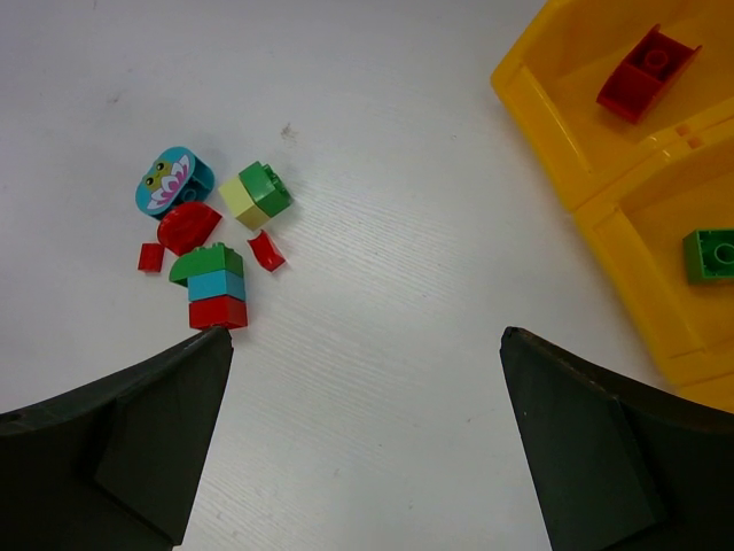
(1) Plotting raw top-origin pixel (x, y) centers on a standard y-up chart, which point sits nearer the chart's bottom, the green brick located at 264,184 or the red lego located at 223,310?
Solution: The green brick.
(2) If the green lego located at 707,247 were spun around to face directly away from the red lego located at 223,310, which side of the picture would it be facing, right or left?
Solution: Right.
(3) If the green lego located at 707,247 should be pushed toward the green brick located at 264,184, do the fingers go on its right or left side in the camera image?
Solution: Right.
